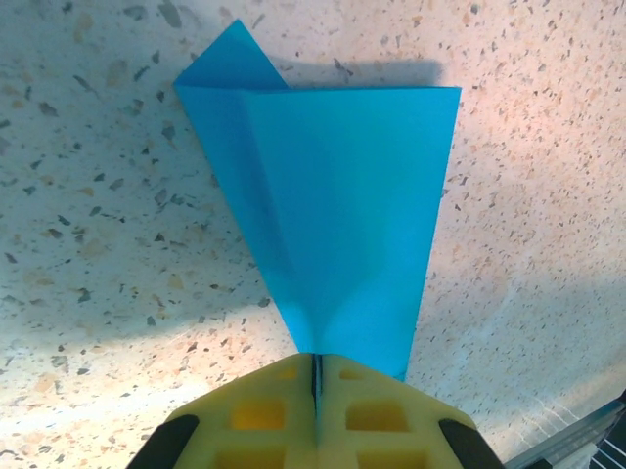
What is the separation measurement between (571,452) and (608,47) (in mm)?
515

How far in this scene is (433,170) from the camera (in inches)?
4.36

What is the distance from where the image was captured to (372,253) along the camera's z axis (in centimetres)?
11.5

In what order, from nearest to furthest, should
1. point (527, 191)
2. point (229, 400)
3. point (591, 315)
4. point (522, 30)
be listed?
point (229, 400)
point (522, 30)
point (527, 191)
point (591, 315)

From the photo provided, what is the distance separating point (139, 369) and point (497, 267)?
0.495 feet

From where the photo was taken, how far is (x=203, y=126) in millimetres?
79

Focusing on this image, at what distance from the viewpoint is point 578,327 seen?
27.3 centimetres

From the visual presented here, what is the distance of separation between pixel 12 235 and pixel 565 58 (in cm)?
17.2

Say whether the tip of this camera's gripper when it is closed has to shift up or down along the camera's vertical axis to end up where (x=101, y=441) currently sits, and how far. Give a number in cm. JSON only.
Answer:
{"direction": "down", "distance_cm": 2.2}

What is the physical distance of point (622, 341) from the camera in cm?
36.1

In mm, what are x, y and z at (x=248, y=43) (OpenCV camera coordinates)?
(-13, -40, 78)

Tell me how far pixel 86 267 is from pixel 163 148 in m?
0.031

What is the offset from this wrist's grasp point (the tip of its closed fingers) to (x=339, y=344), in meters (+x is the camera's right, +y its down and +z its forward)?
(0.008, 0.002, 0.033)

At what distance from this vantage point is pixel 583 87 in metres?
0.148

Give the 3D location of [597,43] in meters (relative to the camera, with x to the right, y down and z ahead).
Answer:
(0.106, -0.071, 0.140)

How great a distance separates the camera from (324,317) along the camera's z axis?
117mm

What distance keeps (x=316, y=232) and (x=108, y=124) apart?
0.054 meters

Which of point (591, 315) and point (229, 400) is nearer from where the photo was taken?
point (229, 400)

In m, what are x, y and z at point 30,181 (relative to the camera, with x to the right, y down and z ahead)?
(-0.052, -0.010, 0.070)

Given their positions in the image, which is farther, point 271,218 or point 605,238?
point 605,238

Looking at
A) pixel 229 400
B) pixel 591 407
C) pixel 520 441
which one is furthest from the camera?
pixel 591 407

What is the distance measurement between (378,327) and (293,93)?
85mm

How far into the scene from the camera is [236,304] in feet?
0.349

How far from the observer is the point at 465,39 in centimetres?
10.8

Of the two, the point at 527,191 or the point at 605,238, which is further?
the point at 605,238

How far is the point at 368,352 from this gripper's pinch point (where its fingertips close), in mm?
47

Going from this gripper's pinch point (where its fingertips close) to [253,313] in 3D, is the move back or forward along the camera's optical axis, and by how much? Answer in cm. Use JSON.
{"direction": "forward", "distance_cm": 1.8}
